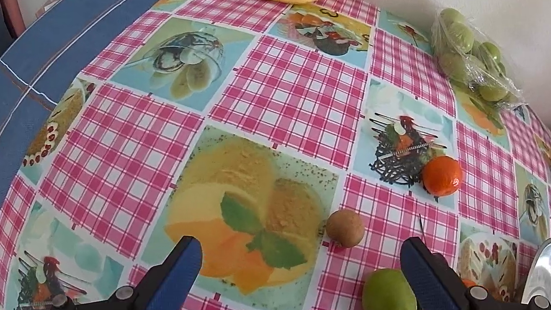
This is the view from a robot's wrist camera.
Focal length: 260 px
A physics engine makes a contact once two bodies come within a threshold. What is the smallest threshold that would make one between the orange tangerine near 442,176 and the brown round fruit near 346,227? ~81 millimetres
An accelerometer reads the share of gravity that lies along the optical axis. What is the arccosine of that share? ~29°
